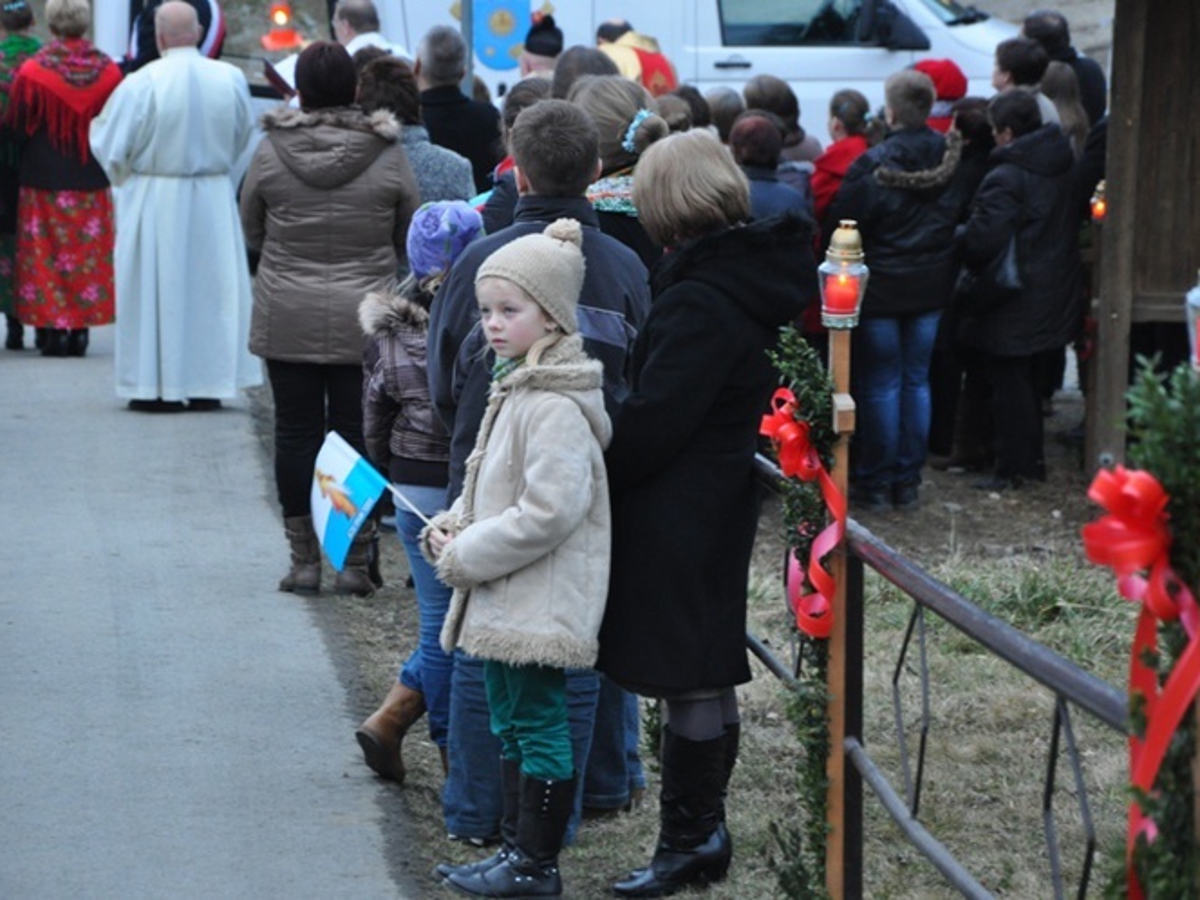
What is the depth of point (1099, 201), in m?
20.031
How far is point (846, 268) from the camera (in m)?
7.973
